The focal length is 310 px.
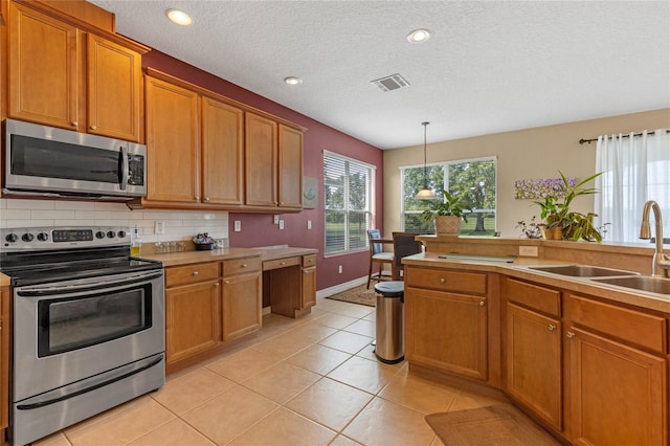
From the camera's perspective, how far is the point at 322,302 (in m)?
4.41

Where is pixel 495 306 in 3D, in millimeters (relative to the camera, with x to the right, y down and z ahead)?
(1051, 544, 1995)

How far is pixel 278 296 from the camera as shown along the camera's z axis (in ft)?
12.4

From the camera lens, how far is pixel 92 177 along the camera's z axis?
2.07 meters

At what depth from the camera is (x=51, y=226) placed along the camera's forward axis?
2.12 m

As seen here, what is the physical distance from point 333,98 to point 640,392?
3.63 meters

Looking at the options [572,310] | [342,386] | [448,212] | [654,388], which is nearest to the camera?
[654,388]

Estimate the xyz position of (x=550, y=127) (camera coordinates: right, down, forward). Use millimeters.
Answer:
(3457, -1539, 4902)

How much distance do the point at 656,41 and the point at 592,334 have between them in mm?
2793

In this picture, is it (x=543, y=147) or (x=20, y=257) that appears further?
(x=543, y=147)

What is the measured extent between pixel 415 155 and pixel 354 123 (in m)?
1.98

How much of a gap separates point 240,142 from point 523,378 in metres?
3.01

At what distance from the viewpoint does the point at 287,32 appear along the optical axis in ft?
8.05

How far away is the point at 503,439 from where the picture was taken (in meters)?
1.65

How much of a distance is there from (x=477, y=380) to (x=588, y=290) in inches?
40.4

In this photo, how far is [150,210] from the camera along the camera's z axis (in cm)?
272

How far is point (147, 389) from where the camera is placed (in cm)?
205

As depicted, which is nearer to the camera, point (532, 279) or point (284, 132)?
point (532, 279)

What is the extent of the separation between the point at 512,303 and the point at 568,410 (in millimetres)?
578

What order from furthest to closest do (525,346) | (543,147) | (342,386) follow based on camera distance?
(543,147) → (342,386) → (525,346)

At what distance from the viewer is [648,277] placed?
157 centimetres

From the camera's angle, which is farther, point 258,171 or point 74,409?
point 258,171

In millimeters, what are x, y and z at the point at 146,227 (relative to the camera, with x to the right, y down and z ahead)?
(-1666, 42, 2689)
